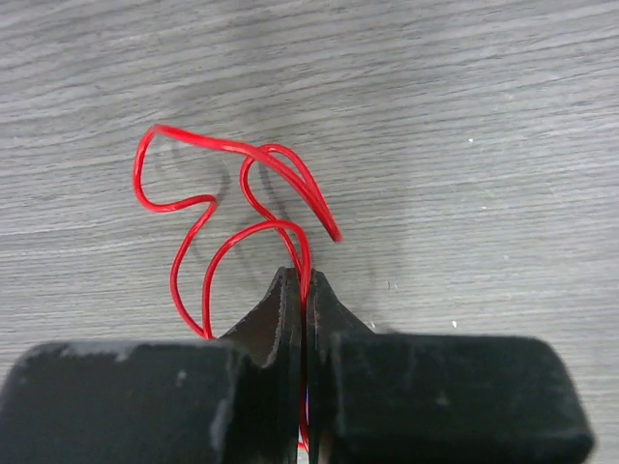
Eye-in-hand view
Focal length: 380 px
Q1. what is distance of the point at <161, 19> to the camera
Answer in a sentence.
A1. The camera sees the point at <161, 19> at a depth of 12.2 cm.

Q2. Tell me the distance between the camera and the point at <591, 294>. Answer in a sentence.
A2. Seen from the camera, the point at <591, 294> lies at a depth of 14.8 cm.

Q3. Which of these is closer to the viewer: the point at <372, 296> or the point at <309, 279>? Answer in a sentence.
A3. Checking the point at <372, 296> against the point at <309, 279>, the one with less depth is the point at <309, 279>.

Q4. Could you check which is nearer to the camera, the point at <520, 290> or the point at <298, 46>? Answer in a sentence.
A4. Between the point at <520, 290> and the point at <298, 46>, the one more in the foreground is the point at <298, 46>.

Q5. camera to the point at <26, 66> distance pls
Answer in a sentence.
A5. The point at <26, 66> lies at roughly 13.3 cm from the camera.

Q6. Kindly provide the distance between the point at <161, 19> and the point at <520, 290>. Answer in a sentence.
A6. From the point at <161, 19> to the point at <520, 290> it is 16.4 cm.

